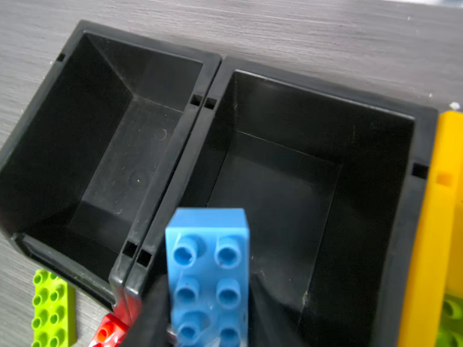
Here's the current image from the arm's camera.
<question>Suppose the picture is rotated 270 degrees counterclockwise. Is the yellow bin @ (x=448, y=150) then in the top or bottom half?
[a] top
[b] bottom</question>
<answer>b</answer>
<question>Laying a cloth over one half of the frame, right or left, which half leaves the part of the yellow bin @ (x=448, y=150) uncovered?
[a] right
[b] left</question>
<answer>b</answer>
